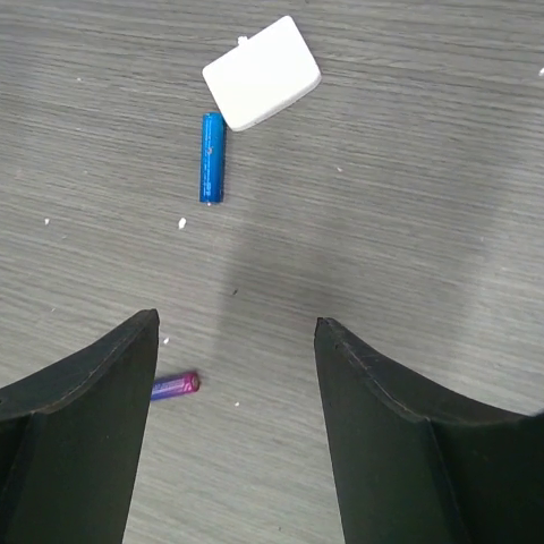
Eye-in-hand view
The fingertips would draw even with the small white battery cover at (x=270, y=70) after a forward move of 4.8 inches.
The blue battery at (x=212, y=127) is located 4.2 inches from the end effector's fingertips.
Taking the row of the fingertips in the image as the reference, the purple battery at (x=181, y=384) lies below it.
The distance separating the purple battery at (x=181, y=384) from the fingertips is 3.6 inches.
